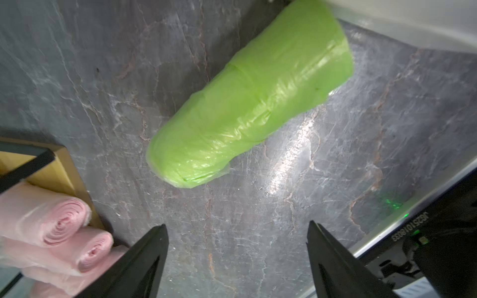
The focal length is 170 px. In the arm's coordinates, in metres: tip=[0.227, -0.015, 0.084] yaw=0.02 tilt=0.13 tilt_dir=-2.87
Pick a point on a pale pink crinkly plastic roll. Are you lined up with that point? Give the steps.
Pale pink crinkly plastic roll: at (72, 258)
Going straight down, the gripper lands at: (246, 157)
Offset right in the image ≈ -0.199 m
Offset up in the image ≈ -0.116 m
Image right, in the arm's axes = (cos(yaw), sin(yaw)) = (cos(0.02), sin(0.02)) = (1.000, 0.020)
Image up, in the arm's axes = (-sin(yaw), cos(yaw)) = (-0.020, 1.000)
Move = offset right × image right + offset up × image up = -0.199 × (1.000, 0.020) + (-0.116) × (-0.020, 1.000) = (-0.197, -0.120) m
New position = tip + move = (0.227, -0.015) + (-0.197, -0.120) = (0.030, -0.135) m
Distance to move = √((-0.197)² + (-0.120)²) = 0.231 m
Lined up (within 0.02 m)? 0.231 ≥ 0.02, so no
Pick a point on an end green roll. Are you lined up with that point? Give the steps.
End green roll: at (280, 77)
Going straight down, the gripper lands at: (246, 157)
Offset right in the image ≈ 0.018 m
Offset up in the image ≈ 0.078 m
Image right, in the arm's axes = (cos(yaw), sin(yaw)) = (cos(0.02), sin(0.02)) = (1.000, 0.020)
Image up, in the arm's axes = (-sin(yaw), cos(yaw)) = (-0.020, 1.000)
Move = offset right × image right + offset up × image up = 0.018 × (1.000, 0.020) + 0.078 × (-0.020, 1.000) = (0.016, 0.078) m
New position = tip + move = (0.227, -0.015) + (0.016, 0.078) = (0.243, 0.063) m
Distance to move = √(0.016² + 0.078²) = 0.080 m
Lined up (within 0.02 m)? 0.080 ≥ 0.02, so no
